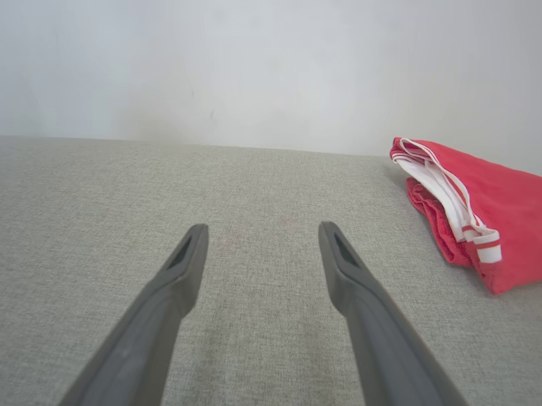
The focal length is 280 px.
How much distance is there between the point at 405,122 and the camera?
0.51 meters

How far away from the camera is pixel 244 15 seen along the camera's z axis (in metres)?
0.45

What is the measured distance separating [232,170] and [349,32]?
0.32 metres

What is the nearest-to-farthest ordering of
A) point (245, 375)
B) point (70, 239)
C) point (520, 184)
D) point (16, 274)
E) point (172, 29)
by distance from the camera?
point (245, 375) < point (16, 274) < point (70, 239) < point (520, 184) < point (172, 29)

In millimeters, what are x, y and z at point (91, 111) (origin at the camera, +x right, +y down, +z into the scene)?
(-349, -177, 547)

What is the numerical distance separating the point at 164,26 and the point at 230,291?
47.9cm

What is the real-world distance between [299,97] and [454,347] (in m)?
0.45

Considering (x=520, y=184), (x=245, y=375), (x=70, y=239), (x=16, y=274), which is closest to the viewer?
(x=245, y=375)

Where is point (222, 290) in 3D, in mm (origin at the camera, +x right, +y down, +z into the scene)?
(-30, 54, 169)

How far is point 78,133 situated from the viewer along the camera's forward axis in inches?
22.49

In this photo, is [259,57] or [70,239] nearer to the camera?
[70,239]

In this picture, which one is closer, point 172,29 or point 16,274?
point 16,274

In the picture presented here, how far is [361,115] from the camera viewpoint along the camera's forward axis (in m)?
0.51

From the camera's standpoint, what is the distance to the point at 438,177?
250 mm

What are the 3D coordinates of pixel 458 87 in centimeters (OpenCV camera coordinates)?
(32.0, -19.8, 47.2)

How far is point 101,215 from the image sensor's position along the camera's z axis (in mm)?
220

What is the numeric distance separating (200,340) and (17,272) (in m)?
0.13

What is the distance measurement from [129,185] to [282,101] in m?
0.34

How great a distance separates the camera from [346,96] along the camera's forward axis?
19.52 inches

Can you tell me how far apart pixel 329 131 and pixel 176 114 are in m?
0.29

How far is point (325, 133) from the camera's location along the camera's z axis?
0.53 meters

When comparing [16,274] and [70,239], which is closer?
[16,274]

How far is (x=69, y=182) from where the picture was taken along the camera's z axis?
0.26 meters
